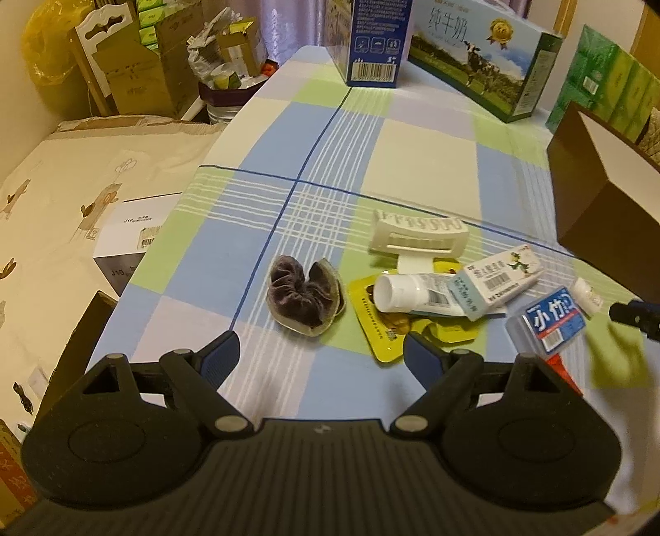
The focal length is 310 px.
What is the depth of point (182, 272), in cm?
27.1
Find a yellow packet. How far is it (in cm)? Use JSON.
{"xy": [382, 330], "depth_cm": 23.3}
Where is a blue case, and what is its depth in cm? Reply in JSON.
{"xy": [551, 320], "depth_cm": 22.2}
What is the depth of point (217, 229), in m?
0.301
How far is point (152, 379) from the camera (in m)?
0.085
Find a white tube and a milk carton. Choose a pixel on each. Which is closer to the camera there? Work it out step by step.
White tube: at (417, 294), depth ~ 21.5 cm
Milk carton: at (483, 54), depth ~ 40.7 cm
Comparison: 21.5 < 40.7
Answer: white tube
